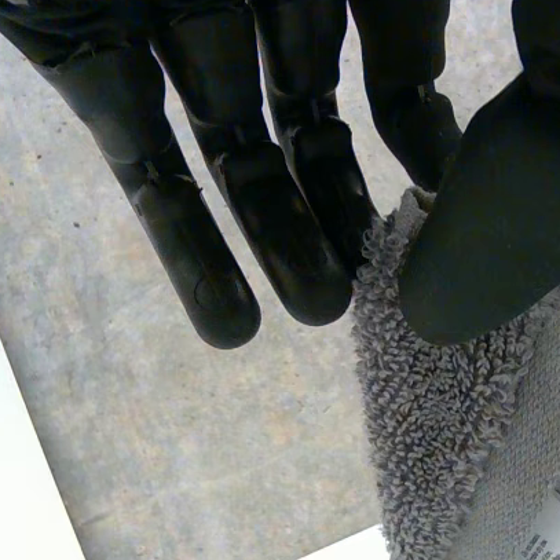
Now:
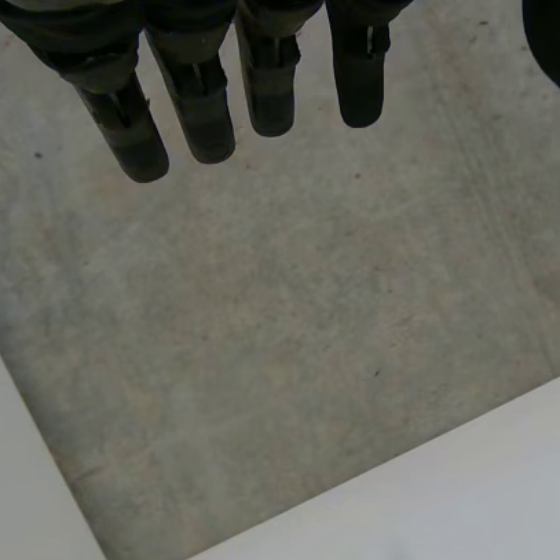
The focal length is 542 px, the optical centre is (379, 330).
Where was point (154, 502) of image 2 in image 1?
[154, 552]
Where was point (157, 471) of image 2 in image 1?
[159, 520]
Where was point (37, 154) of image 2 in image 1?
[76, 224]
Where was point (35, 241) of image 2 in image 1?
[66, 300]
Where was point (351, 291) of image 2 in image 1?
[352, 354]
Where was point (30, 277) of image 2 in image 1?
[59, 332]
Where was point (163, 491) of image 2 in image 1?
[163, 541]
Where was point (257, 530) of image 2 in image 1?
out of view
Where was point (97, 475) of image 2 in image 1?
[102, 521]
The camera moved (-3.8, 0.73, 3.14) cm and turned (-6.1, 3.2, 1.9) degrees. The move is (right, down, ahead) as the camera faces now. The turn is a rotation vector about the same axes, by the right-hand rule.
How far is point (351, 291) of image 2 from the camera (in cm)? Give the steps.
Same point in image 1: (352, 354)
Lens distortion: small
With the camera's turn undone = (352, 354) rotated by (6.1, -3.2, -1.9) degrees = (321, 298)
Disparity in x = 321 - 351 = -30 px
Pixels from centre = 321 - 379 = -58 px
Depth = (focal length * move right - pixels from centre * move ahead) / disparity = (542 * (-3.8) - (-58) * 3.14) / (-30) = (-2059.6 - (-182.12)) / (-30) = -1877.48 / (-30) = 62.6 cm
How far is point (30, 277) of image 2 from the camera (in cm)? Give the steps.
Same point in image 1: (59, 332)
Lens distortion: small
With the camera's turn undone = (59, 332) rotated by (6.1, -3.2, -1.9) degrees = (14, 285)
Disparity in x = 14 - 30 = -16 px
Pixels from centre = 14 - 379 = -365 px
Depth = (focal length * move right - pixels from centre * move ahead) / disparity = (542 * (-3.8) - (-365) * 3.14) / (-16) = (-2059.6 - (-1146.1)) / (-16) = -913.5 / (-16) = 57.1 cm
